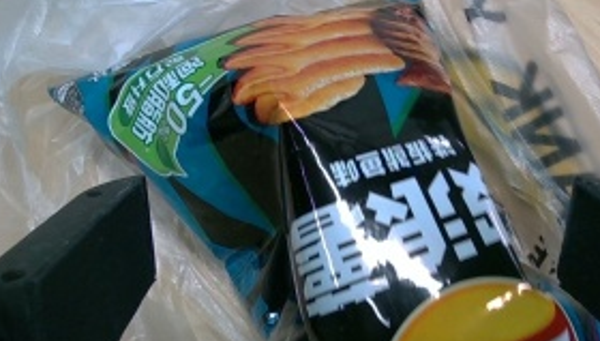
Length of the straight line joining the spot at pixel (x=131, y=95) and the spot at pixel (x=369, y=63)? [inches] -> Estimated: 3.1 in.
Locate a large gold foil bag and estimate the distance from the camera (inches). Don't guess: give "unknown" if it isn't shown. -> unknown
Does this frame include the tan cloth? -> No.
Based on this photo, what's the distance between the spot at pixel (x=93, y=1) and the crisp bag near (x=399, y=262)? [inches]
Don't guess: give "unknown" if it isn't shown. -> Close to 5.3 in.
